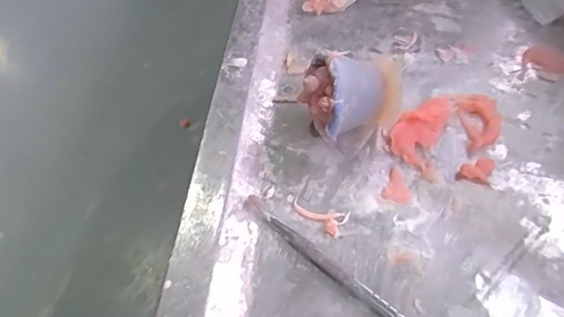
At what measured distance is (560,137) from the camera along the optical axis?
252mm

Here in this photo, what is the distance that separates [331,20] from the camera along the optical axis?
320 millimetres

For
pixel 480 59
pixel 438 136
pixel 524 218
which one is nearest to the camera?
pixel 524 218

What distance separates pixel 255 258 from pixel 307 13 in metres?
0.185

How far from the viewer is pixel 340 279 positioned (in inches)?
7.87

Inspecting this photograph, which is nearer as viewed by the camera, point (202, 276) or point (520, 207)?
point (202, 276)

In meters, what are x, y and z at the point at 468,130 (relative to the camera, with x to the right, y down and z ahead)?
(0.099, -0.015, 0.254)

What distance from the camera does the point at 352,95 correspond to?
0.721 ft

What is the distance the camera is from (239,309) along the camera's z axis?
0.194 metres

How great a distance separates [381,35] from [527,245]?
158 millimetres

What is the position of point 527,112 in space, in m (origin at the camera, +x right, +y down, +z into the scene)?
(0.135, -0.025, 0.262)

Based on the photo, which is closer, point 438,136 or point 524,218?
point 524,218

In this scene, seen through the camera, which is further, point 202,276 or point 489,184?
point 489,184

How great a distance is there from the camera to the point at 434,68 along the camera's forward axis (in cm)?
28.7

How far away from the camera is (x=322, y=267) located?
204 mm

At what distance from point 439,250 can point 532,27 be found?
191 mm

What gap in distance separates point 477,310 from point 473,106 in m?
0.117

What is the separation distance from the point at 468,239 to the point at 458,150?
51mm

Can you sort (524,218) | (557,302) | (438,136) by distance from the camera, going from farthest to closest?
(438,136) > (524,218) > (557,302)

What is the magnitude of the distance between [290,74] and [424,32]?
0.098 meters

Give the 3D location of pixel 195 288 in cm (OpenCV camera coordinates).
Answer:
(-3.5, 5.2, 19.5)

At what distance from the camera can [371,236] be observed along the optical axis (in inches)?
8.48

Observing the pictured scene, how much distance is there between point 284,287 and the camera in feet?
0.659
